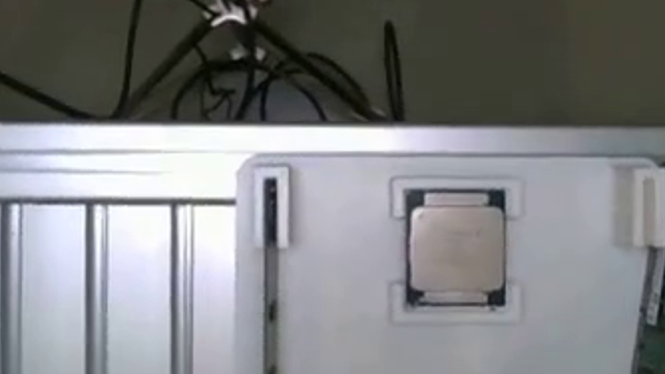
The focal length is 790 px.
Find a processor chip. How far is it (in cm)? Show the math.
Location: (454, 251)
Opposite edges: (455, 191), (455, 305)
Size in pixels = 305 - 191 = 114 px
Physical size ≈ 5.0 cm
Distance from the camera = focal length * physical size / size in pixels = 790 * 5.0 / 114 = 34.6 cm
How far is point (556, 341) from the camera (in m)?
0.36
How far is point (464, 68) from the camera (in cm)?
122.5
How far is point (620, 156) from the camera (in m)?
0.37
